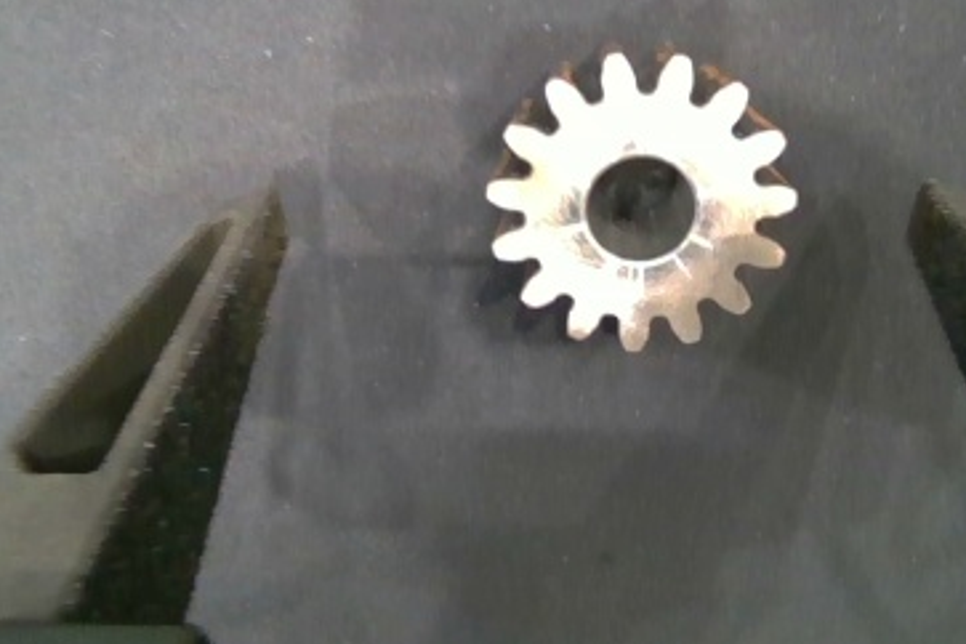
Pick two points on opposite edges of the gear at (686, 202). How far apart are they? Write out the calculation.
Physical size ≈ 4.2 cm
Edges: (490, 202), (797, 202)
Size in pixels = 797 − 490 = 307 px
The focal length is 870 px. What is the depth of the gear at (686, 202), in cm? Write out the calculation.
Depth = focal length × physical size / size in pixels = 870 × 4.2 / 307 = 11.9 cm
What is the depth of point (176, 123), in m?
0.14
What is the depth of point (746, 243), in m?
0.12
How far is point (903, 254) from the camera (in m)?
0.14
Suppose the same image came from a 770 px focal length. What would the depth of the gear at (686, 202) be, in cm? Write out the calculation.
Depth = focal length × physical size / size in pixels = 770 × 4.2 / 307 = 10.5 cm
